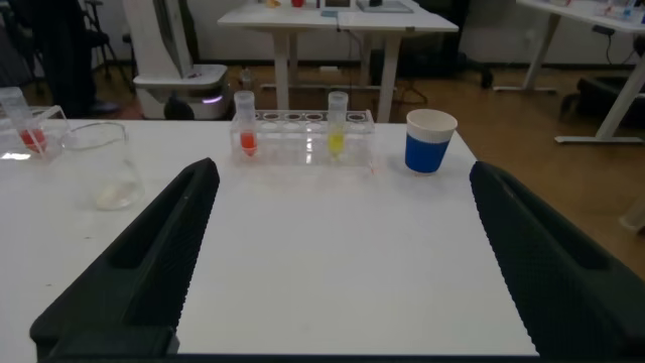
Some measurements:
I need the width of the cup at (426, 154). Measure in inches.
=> Approximately 2.5 inches.
